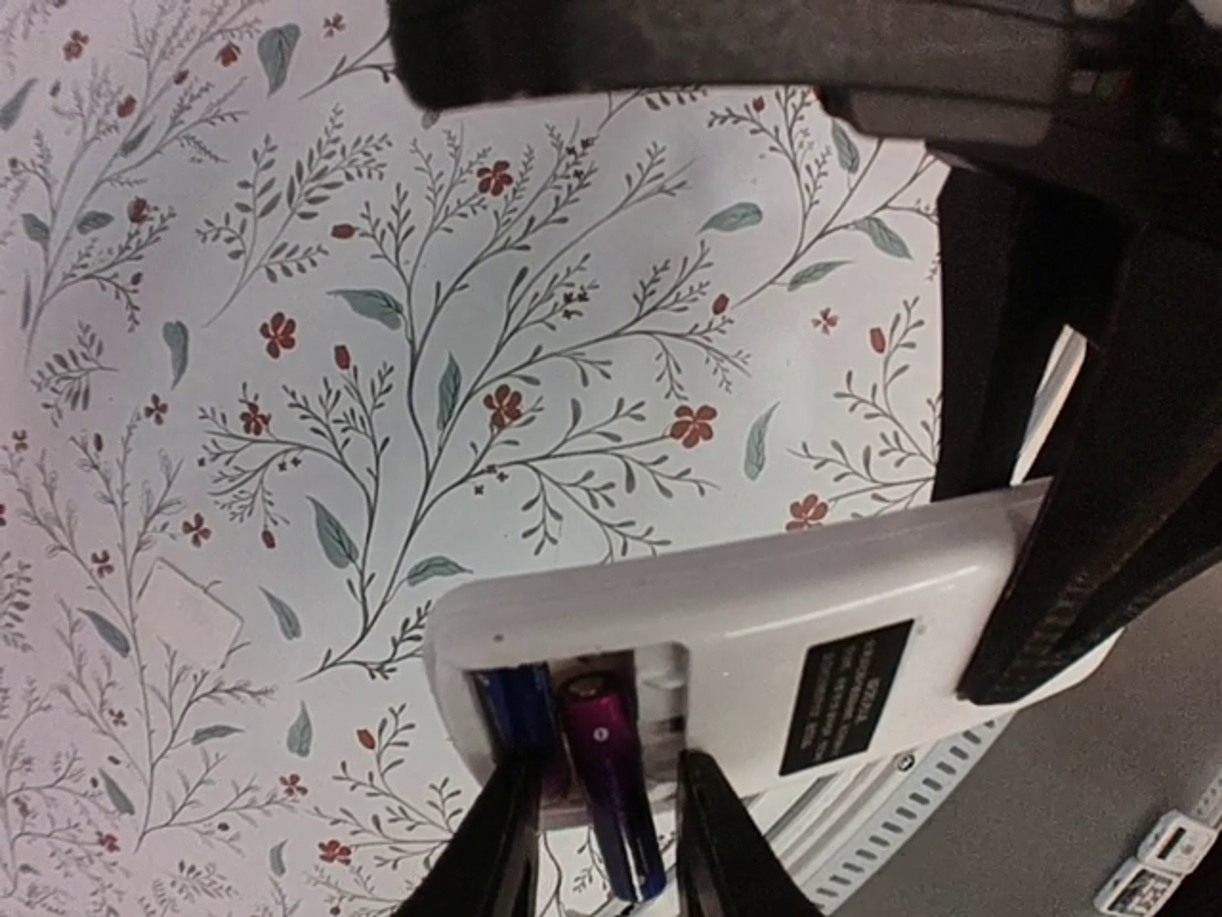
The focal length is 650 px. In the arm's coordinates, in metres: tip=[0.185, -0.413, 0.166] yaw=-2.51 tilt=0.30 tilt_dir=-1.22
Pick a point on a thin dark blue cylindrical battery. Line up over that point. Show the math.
Thin dark blue cylindrical battery: pixel (596, 705)
Where the gripper would land: (607, 785)
Gap right in the picture ≈ -0.001 m
Gap up in the picture ≈ 0.018 m
Picture right, in the arm's axes = (cos(yaw), sin(yaw)) = (cos(-2.51), sin(-2.51)) = (-0.807, -0.590)
Picture up, in the arm's axes = (-sin(yaw), cos(yaw)) = (0.590, -0.807)
Move = gap right · picture right + gap up · picture up = -0.001 · (-0.807, -0.590) + 0.018 · (0.590, -0.807) = (0.011, -0.014) m
Target = tip + move = (0.185, -0.413) + (0.011, -0.014) = (0.196, -0.427) m
Distance to move = √(0.011² + (-0.014)²) = 0.018 m
Already lined up (within 0.02 m)? 0.018 < 0.02, so yes
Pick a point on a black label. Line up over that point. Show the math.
Black label: pixel (846, 673)
Where the gripper would land: (607, 785)
Gap right in the picture ≈ 0.034 m
Gap up in the picture ≈ 0.021 m
Picture right, in the arm's axes = (cos(yaw), sin(yaw)) = (cos(-2.51), sin(-2.51)) = (-0.807, -0.590)
Picture up, in the arm's axes = (-sin(yaw), cos(yaw)) = (0.590, -0.807)
Move = gap right · picture right + gap up · picture up = 0.034 · (-0.807, -0.590) + 0.021 · (0.590, -0.807) = (-0.015, -0.037) m
Target = tip + move = (0.185, -0.413) + (-0.015, -0.037) = (0.170, -0.450) m
Distance to move = √((-0.015)² + (-0.037)²) = 0.040 m
Already lined up (within 0.02 m)? 0.040 ≥ 0.02, so no
